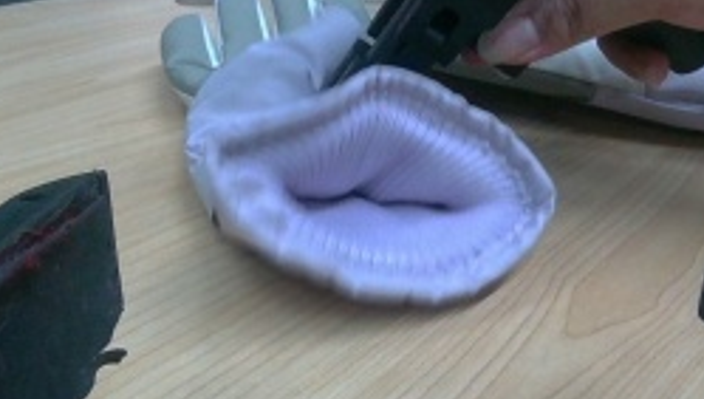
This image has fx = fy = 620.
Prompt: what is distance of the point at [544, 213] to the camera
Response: The camera sees the point at [544, 213] at a depth of 8.3 inches.

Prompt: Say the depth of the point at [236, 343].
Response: In this image, the depth of the point at [236, 343] is roughly 7.0 inches.

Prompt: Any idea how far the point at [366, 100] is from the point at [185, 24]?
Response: A straight line from the point at [366, 100] to the point at [185, 24] would be 6.7 inches long.

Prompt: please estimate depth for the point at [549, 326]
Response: Relative to the camera, the point at [549, 326] sits at a depth of 7.3 inches.

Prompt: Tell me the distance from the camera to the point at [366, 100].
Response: The scene depth at the point at [366, 100] is 7.5 inches.

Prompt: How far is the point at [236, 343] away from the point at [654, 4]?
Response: The 3D distance between the point at [236, 343] and the point at [654, 4] comes to 6.5 inches.

